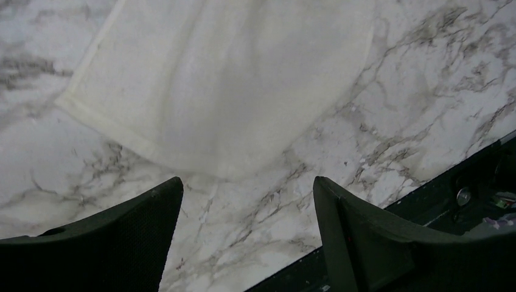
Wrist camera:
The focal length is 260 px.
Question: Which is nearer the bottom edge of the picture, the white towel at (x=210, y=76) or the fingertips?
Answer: The fingertips.

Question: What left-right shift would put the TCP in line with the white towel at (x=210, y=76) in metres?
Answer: Left 0.039 m.

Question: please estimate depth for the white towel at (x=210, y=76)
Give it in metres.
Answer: About 0.247 m.

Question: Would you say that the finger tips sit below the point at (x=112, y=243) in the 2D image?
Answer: No.

